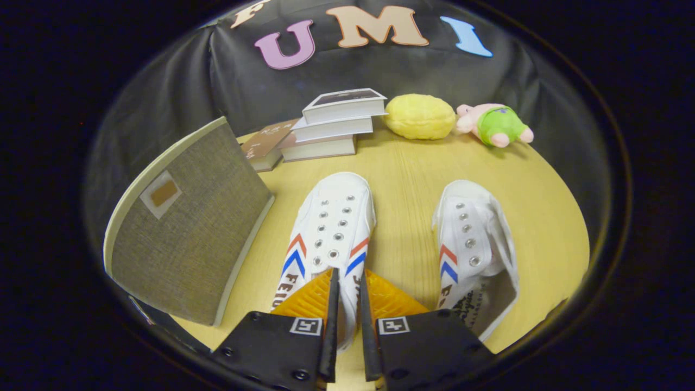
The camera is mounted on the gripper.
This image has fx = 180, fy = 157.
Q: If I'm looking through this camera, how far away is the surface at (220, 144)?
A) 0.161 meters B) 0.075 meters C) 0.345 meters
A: A)
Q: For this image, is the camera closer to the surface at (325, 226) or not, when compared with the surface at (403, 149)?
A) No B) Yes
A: B)
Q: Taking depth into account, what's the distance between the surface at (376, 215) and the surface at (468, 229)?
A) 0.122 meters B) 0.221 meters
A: A)
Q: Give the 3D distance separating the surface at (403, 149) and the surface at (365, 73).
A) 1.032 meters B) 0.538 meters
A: B)
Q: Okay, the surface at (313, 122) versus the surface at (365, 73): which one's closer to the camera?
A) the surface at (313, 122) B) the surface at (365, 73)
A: A)
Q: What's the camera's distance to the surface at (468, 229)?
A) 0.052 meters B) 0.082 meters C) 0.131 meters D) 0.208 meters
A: C)
